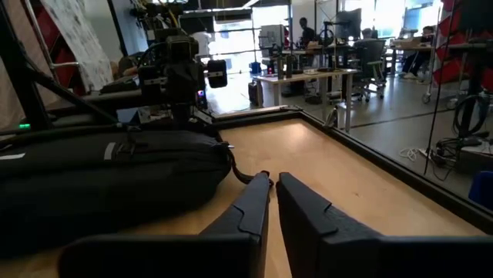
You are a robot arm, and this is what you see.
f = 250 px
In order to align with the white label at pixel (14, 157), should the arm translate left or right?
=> Left.
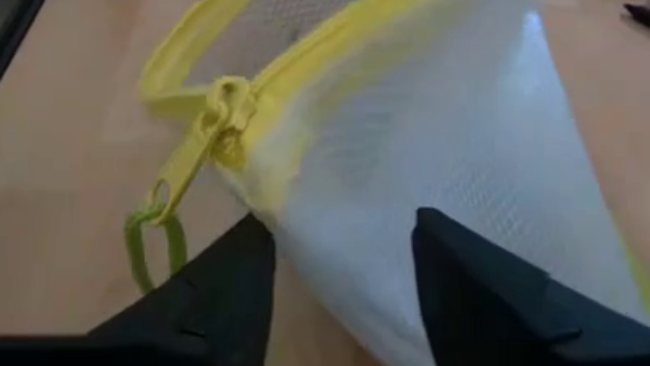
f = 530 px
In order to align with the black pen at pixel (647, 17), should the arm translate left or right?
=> Right.
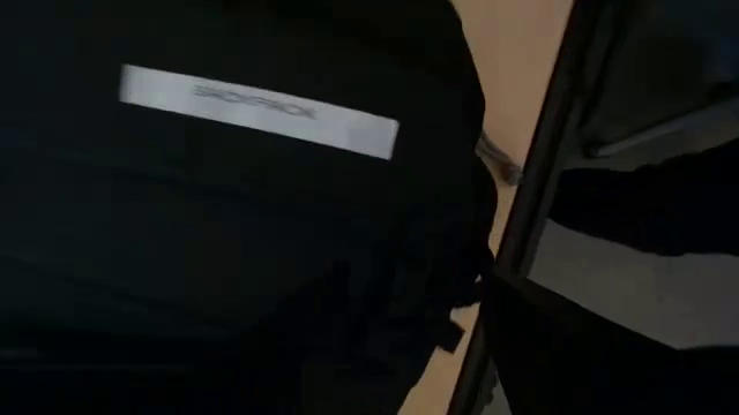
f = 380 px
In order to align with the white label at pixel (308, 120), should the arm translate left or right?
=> Left.
